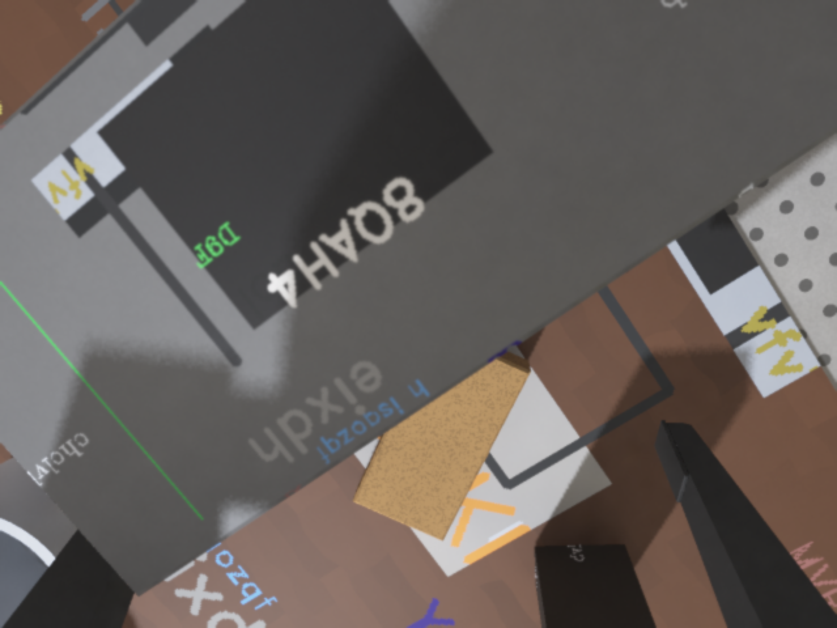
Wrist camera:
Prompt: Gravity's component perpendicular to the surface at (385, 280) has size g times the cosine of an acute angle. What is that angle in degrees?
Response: Approximately 0°.

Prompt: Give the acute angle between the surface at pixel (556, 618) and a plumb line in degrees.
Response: Approximately 0°.

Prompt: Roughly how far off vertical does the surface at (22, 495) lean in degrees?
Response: Approximately 1°.

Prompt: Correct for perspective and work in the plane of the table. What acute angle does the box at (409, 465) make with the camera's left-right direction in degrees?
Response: Approximately 66°.

